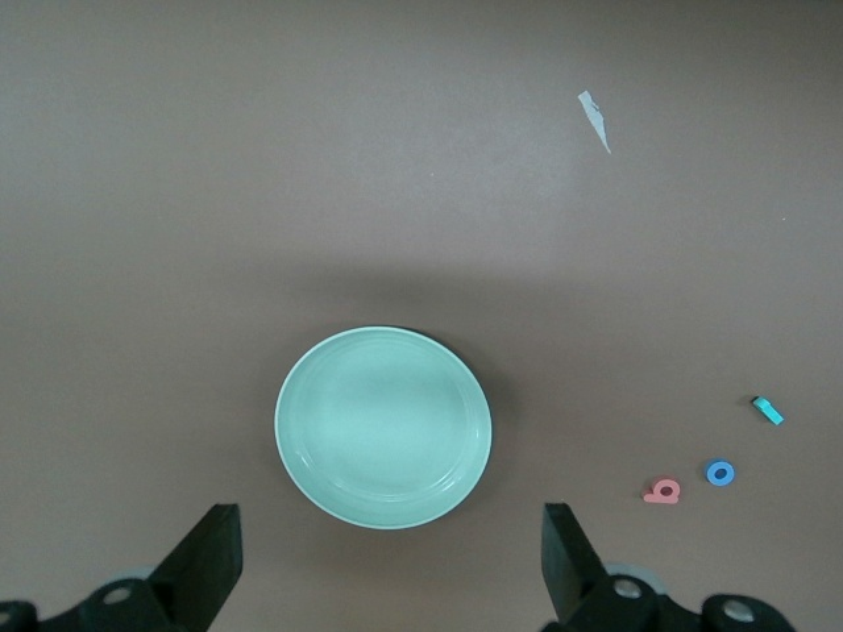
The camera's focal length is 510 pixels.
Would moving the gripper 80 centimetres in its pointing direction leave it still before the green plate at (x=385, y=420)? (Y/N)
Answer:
N
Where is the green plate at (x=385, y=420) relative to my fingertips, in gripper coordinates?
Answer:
left 2.8 centimetres, down 5.9 centimetres and forward 31.6 centimetres
